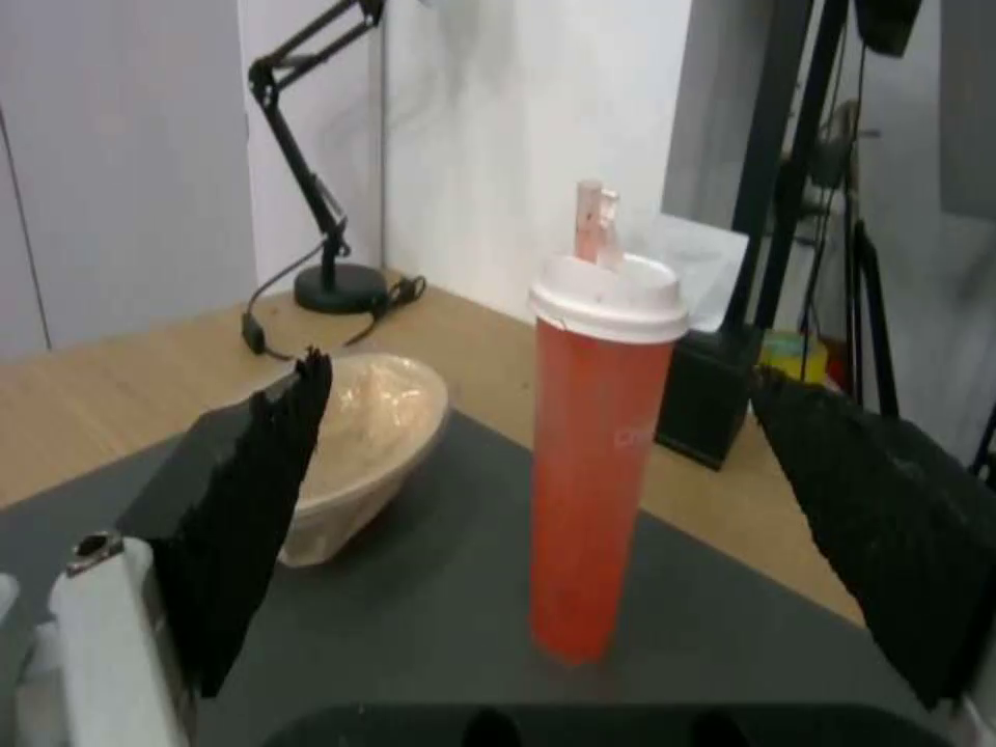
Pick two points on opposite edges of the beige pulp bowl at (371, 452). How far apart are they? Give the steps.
Real size ≈ 15.2 cm
Endpoints: (347, 540), (398, 357)
Size in pixels = √((398 - 347)² + (540 - 357)²) = 190 px
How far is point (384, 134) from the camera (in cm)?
93.2
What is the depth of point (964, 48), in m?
1.32
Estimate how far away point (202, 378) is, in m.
0.58
